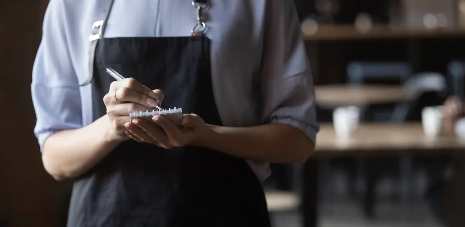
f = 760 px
[request] If I'm looking through this camera, how far away is the silver pen located at [120, 78]? Round it.
[reply] roughly 1.4 m
[request] Find the distance between the small notepad and the camera. Round it.
[reply] roughly 1.2 m
